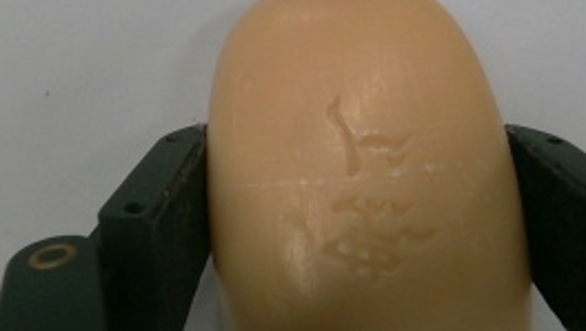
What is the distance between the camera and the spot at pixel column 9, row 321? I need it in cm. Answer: 5.6 cm.
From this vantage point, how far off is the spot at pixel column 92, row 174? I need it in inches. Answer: 4.4 in.
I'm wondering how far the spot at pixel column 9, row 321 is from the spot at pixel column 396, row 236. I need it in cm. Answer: 5.1 cm.
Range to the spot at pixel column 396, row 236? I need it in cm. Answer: 7.3 cm.
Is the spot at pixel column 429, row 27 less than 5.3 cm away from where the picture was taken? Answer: No.
